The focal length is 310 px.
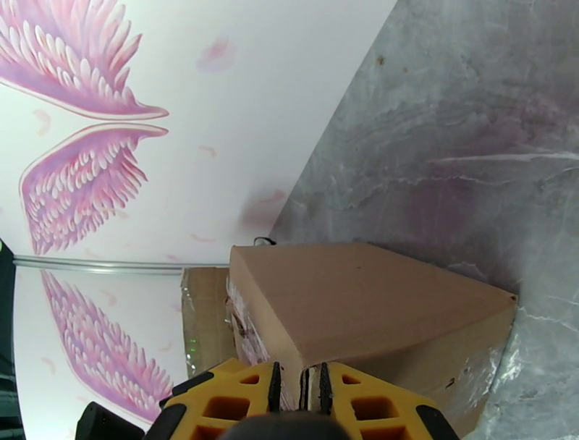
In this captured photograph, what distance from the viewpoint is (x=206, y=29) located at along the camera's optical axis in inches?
12.28

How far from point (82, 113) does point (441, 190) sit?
1.714ft

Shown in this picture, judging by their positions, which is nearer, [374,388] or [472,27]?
[374,388]

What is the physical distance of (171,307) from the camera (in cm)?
87.4

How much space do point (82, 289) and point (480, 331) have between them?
106.5cm

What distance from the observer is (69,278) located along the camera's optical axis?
0.792m

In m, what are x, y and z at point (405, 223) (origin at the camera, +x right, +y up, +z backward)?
(0.113, -0.002, -0.310)

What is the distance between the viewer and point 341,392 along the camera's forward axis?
2.72 inches

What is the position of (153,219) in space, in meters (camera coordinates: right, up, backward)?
(-0.354, 0.006, -0.685)

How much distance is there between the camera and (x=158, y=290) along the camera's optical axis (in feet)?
2.909

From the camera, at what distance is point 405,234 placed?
30.9 centimetres

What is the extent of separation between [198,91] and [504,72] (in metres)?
0.391

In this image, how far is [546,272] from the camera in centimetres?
15.1

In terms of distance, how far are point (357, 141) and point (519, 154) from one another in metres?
0.251

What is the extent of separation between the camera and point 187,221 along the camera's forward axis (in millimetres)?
716

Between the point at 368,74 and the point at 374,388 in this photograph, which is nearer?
the point at 374,388

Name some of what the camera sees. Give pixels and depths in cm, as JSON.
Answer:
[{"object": "box", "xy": [376, 303], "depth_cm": 16.7}]

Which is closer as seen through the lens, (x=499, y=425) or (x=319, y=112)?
(x=499, y=425)
